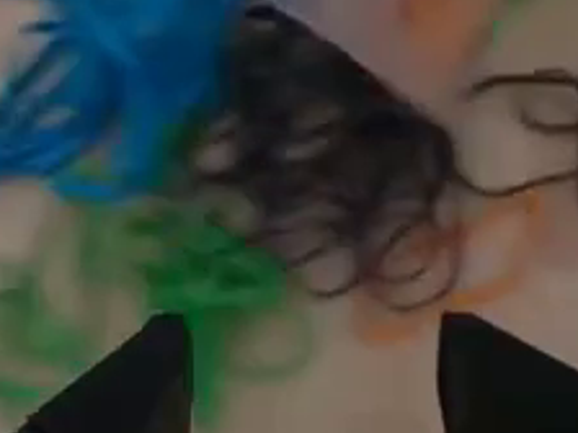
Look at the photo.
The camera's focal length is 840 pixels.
**Taking 20 cm as the threshold, is the spot at pixel 406,274 beyond it from the camera? Return JSON.**
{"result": true}

**Taking 40 cm as the threshold, is the spot at pixel 104,336 beyond it from the camera? Return JSON.**
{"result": false}

**Taking 20 cm as the threshold, is the spot at pixel 225,220 beyond it from the camera? Return JSON.**
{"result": true}

